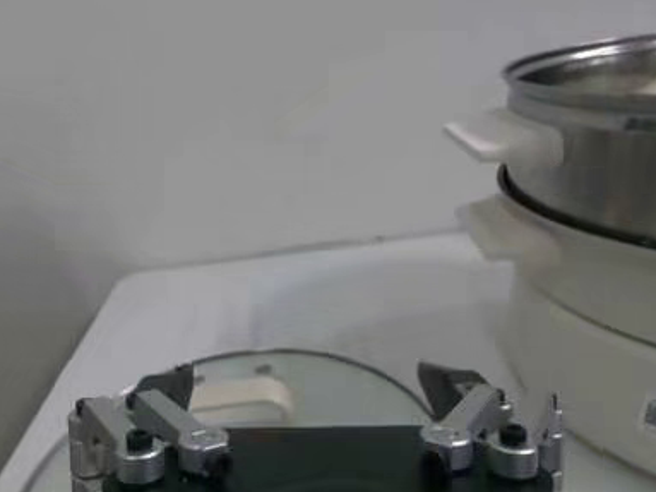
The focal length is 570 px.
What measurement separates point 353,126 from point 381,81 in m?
0.057

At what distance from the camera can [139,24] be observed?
596 mm

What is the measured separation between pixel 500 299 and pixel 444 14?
304 millimetres

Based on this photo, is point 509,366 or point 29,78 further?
point 29,78

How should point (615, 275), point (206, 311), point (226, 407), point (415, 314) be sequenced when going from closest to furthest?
point (615, 275) < point (226, 407) < point (415, 314) < point (206, 311)

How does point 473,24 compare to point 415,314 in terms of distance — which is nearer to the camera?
point 415,314

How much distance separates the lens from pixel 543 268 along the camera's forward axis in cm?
34.4

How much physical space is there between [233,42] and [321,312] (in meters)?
0.308

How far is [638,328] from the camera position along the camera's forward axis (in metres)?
0.308

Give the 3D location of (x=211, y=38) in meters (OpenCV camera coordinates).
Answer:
(-0.128, -0.226, 0.607)

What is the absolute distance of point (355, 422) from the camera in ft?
1.311

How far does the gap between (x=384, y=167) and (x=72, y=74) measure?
0.374m

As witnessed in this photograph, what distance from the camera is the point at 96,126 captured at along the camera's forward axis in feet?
2.091

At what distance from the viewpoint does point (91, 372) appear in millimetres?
497

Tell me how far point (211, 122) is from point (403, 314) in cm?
30.8

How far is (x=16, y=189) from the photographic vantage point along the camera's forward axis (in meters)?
0.661

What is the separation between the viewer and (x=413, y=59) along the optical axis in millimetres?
630

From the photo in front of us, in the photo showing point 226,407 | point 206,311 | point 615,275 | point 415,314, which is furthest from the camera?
point 206,311

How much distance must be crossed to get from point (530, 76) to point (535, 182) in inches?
4.32

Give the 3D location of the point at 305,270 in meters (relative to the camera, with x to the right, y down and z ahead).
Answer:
(-0.028, 0.028, 0.659)

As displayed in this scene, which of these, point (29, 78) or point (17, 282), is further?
point (17, 282)

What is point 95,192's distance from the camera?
669 millimetres

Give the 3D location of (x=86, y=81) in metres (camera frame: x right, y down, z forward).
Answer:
(-0.275, -0.187, 0.617)
